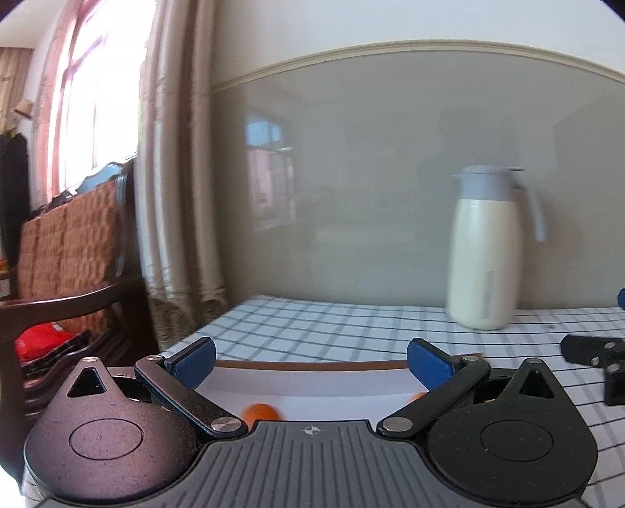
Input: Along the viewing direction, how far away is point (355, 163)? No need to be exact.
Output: 58cm
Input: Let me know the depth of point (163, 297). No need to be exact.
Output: 64cm
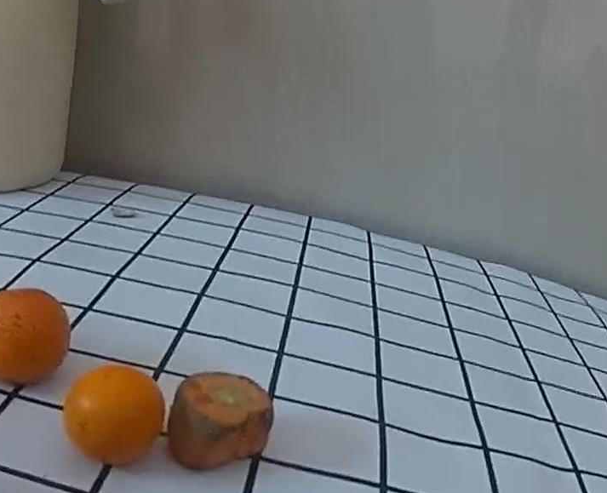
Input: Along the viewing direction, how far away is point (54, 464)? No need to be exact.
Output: 19cm
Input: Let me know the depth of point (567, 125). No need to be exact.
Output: 50cm
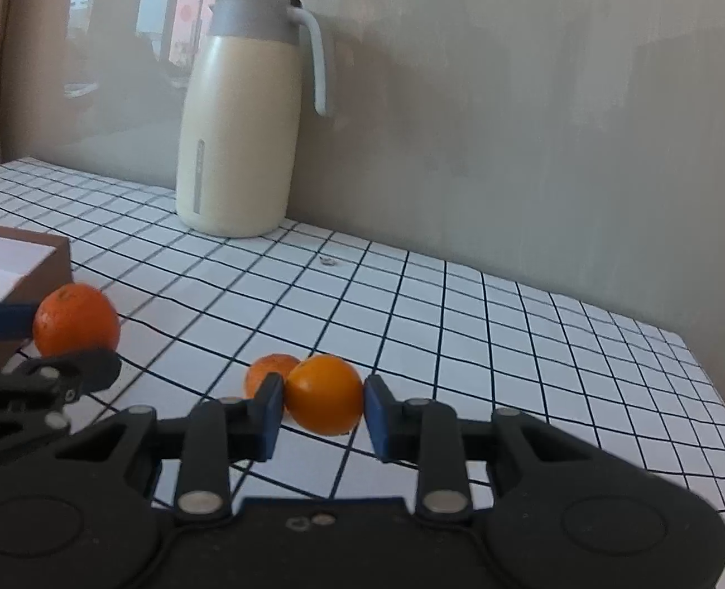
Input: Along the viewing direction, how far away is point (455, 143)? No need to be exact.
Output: 46cm
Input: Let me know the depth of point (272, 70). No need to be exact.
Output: 37cm
